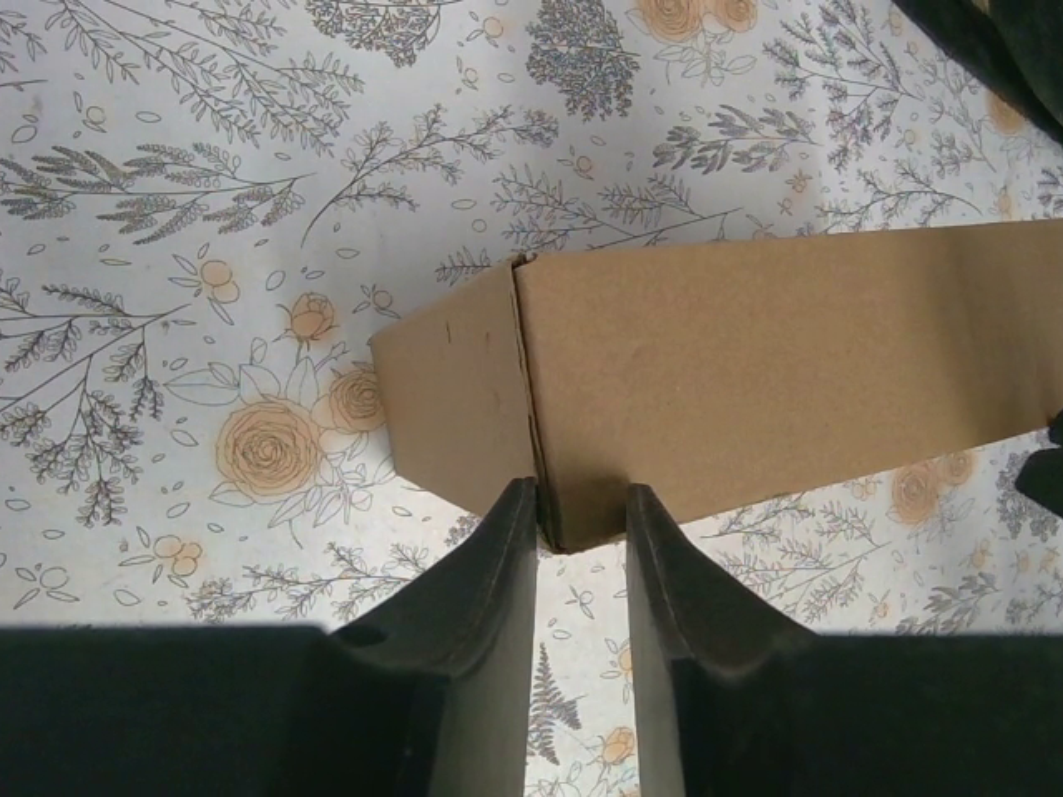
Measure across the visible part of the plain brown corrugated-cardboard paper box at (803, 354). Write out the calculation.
Real size ≈ 5.9 cm
Edge pixels: (780, 240), (829, 483)
Size in pixels = sqrt((829 - 780)^2 + (483 - 240)^2) = 248 px
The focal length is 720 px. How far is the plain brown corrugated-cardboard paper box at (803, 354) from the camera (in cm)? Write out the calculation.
Distance from the camera = focal length * real size / size in pixels = 720 * 5.9 / 248 = 17.1 cm
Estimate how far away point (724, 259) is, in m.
0.159
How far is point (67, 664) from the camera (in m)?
0.033
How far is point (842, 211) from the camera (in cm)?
41.3
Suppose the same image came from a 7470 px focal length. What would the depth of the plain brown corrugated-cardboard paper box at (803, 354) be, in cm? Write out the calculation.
Distance from the camera = focal length * real size / size in pixels = 7470 * 5.9 / 248 = 177.7 cm
